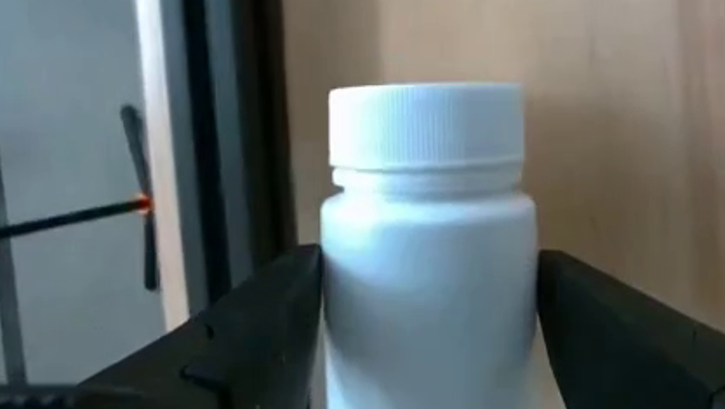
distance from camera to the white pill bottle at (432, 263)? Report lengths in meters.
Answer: 0.088
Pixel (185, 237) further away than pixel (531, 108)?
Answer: yep
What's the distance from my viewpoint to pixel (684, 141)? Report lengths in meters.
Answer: 0.104
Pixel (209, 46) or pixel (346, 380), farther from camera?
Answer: pixel (209, 46)
